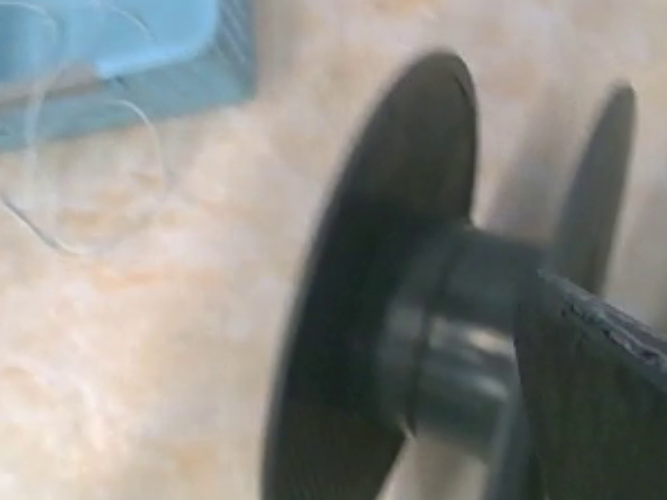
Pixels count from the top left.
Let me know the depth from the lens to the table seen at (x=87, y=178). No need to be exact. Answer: About 54cm.
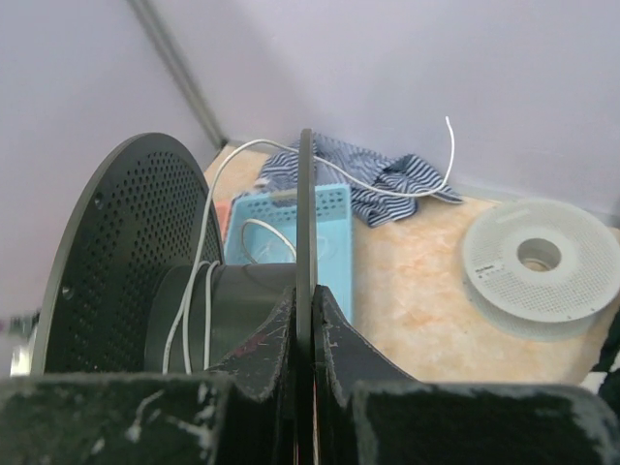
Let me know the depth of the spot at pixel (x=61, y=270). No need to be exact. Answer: About 12cm.
